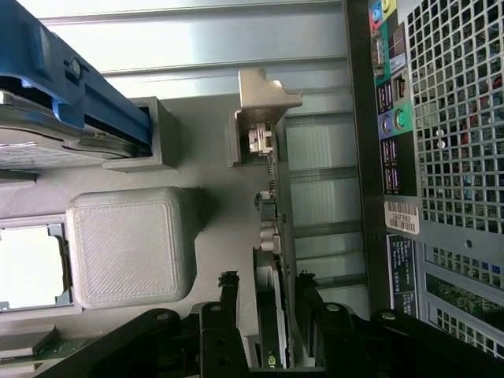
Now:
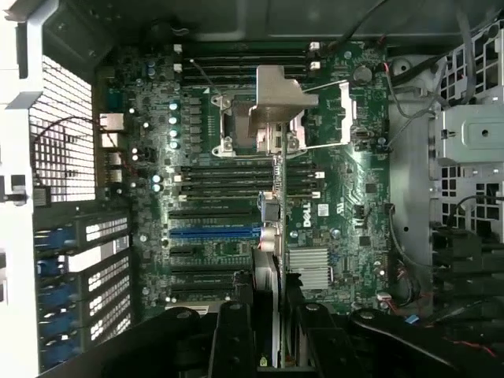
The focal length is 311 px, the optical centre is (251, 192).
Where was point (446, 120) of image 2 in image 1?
out of view
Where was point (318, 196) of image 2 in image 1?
out of view
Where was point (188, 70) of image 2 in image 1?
out of view
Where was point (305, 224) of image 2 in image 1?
out of view
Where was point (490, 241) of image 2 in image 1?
out of view
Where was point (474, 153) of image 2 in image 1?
out of view
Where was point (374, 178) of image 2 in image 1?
out of view
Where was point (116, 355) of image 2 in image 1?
on the gripper
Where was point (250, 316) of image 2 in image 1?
on the gripper
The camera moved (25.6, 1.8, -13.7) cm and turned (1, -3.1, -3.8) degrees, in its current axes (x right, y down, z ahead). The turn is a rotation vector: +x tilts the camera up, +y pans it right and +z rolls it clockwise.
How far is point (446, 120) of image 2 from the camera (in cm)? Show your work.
Match in image 1: out of view, so can't triangulate
Depth by eye ≈ 26.0 cm
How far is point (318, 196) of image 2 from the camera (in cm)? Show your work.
Match in image 1: out of view, so can't triangulate
Depth by eye ≈ 33.0 cm
